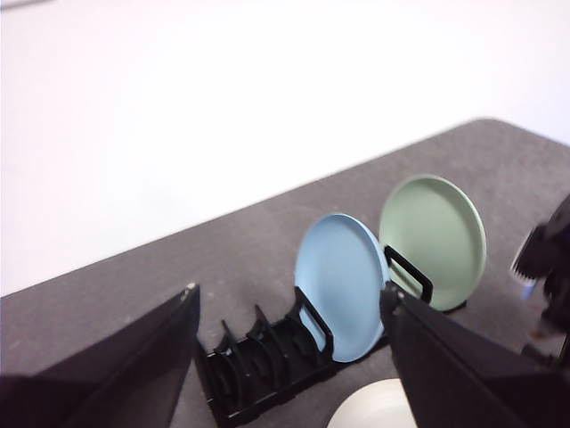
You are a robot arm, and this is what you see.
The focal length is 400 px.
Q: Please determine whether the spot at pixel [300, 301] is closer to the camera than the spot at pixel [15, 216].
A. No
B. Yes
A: B. Yes
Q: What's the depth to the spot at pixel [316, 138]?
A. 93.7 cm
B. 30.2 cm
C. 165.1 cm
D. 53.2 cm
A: A. 93.7 cm
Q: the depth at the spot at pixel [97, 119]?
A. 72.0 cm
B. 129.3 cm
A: A. 72.0 cm
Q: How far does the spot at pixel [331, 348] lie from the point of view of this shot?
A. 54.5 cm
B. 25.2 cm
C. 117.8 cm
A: A. 54.5 cm
